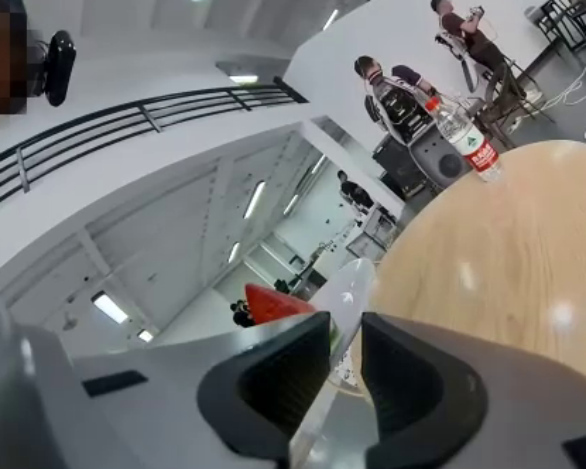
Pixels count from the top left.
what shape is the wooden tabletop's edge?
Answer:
It's curved, like a round table.
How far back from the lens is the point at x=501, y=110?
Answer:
1.05 m
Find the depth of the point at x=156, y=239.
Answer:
3.03 m
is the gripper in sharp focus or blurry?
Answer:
The gripper up close looks blurry.
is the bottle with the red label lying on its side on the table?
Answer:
No, it's standing upright on the table; the camera is just tilted.
